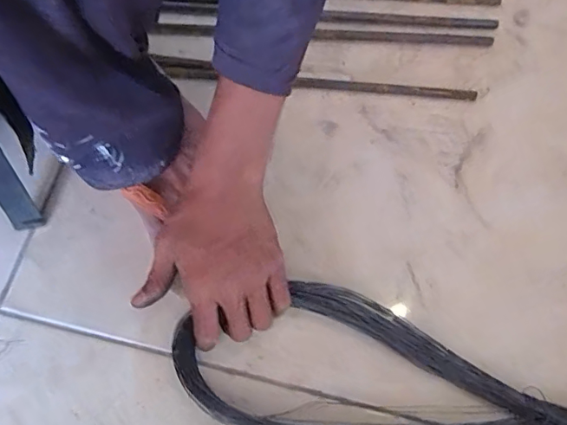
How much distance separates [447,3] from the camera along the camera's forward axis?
54.6cm

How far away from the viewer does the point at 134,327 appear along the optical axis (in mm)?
397

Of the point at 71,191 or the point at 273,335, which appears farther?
the point at 71,191

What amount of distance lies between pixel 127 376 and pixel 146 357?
0.02 meters

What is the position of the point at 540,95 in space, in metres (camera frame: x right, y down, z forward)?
(0.254, -0.112, 0.502)

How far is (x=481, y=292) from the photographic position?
0.41m

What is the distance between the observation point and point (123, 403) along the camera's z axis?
0.37 meters

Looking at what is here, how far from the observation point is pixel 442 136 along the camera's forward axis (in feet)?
1.57

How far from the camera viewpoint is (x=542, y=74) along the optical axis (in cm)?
51.2

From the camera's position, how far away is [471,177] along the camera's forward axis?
460 millimetres

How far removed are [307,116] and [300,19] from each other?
0.546 ft

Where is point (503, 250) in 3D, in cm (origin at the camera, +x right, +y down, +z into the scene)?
(19.3, 3.5, 42.9)

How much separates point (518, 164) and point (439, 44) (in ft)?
0.48

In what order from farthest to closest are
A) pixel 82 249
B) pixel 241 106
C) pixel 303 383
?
pixel 82 249 > pixel 303 383 > pixel 241 106

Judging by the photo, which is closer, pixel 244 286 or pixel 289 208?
pixel 244 286

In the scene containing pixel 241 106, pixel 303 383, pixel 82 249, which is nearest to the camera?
pixel 241 106

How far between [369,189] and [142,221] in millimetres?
203

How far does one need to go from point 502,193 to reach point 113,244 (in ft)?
1.16

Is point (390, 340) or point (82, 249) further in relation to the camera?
point (82, 249)

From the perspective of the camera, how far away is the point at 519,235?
0.44 m

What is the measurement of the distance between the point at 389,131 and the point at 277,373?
252 mm

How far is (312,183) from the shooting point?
45.5cm

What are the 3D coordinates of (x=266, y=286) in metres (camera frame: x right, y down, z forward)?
(-0.013, 0.057, 0.366)
